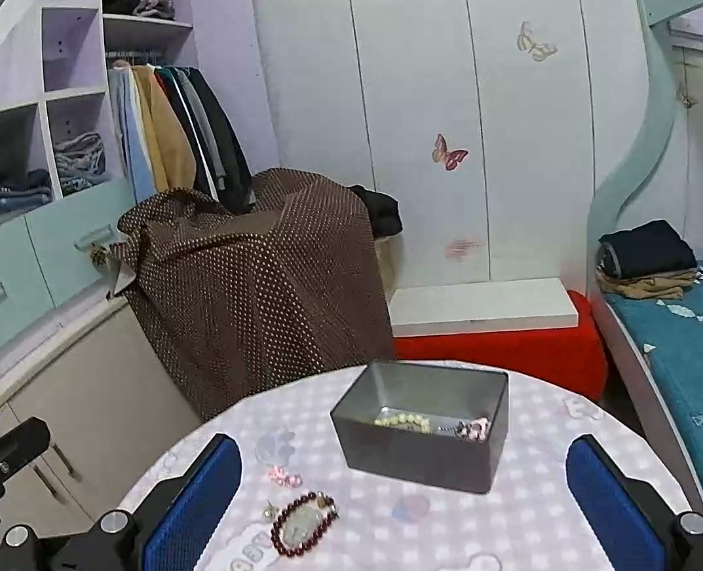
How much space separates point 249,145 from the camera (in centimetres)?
143.2

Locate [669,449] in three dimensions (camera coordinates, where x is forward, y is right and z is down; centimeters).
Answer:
(59.6, 65.6, 33.1)

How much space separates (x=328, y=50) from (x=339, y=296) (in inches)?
36.73

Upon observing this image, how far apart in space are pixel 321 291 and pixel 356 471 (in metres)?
0.581

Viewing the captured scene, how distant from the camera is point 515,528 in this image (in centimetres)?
25.8

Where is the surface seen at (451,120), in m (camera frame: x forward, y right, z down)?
(1.287, 0.326, -0.578)

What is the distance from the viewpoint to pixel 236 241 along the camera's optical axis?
0.815 m

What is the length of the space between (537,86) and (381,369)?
1218mm

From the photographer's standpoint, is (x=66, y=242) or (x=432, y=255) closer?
(x=66, y=242)

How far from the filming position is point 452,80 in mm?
1230

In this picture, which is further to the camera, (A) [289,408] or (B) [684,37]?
(B) [684,37]

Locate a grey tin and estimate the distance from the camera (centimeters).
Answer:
[423,442], 30.4 centimeters

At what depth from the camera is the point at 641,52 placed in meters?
0.966

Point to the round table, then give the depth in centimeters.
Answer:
(469, 567), 23.8 centimeters

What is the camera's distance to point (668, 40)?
0.882m

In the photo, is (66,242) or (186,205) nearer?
(66,242)

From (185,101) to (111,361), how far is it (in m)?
0.852

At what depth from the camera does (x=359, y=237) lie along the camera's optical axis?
1.091 m

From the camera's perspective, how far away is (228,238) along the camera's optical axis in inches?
32.44

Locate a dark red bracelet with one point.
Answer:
(303, 524)
